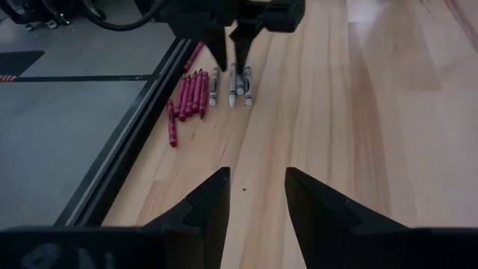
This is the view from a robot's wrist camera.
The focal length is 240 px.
**Question:** From the wrist camera, does the red crayon seen at (172, 124) show up left or right of the gripper?
**Answer:** left

**Question:** Along the gripper's forward direction, how far do the fingertips have left to the red crayon seen at (172, 124)?
**Answer:** 8.0 inches

